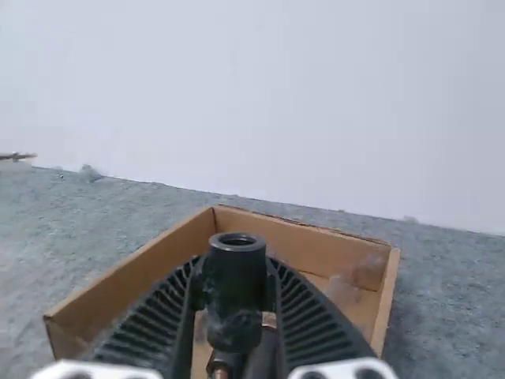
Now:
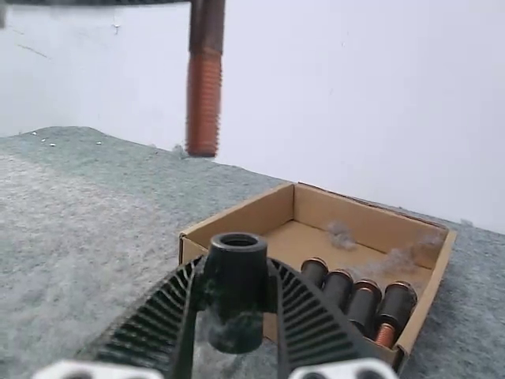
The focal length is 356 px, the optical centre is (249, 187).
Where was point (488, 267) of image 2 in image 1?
[439, 275]
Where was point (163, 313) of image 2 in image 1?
on the gripper
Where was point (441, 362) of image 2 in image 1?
out of view
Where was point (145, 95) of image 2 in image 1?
[38, 111]
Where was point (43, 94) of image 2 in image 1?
out of view
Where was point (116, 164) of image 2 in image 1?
[7, 200]
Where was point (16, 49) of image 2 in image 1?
out of view
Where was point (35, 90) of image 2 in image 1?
out of view
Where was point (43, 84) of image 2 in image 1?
out of view
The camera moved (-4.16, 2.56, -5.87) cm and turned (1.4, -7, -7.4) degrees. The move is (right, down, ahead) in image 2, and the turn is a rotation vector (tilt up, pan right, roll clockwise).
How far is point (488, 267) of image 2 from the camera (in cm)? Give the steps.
Same point in image 1: (439, 275)
Lens distortion: small
With the camera's turn undone = (439, 275) rotated by (-1.4, 7, 7.4) degrees = (486, 320)
Shift in y = 320 - 267 = 53 px
Pixels from centre = 320 - 187 = 133 px
Depth = (focal length · move down - pixels from centre · move ahead) / shift = (356 · 2.56 - 133 · (-5.87)) / 53 = (911.36 - (-780.71)) / 53 = 1692.07 / 53 = 31.9 cm
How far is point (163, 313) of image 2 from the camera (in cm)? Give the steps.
Same point in image 1: it moves with the camera, so can't triangulate
Depth ≈ 9.9 cm
